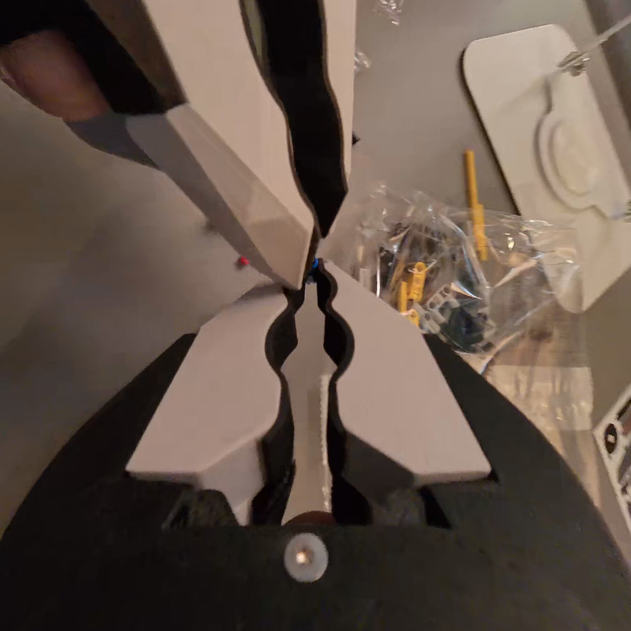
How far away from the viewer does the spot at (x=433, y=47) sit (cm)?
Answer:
about 25.7 cm
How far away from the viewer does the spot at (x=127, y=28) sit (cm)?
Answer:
about 4.5 cm
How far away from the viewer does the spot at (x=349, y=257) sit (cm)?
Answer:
about 21.2 cm
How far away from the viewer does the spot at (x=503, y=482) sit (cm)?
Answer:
about 6.5 cm
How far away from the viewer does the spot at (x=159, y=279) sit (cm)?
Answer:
about 16.5 cm
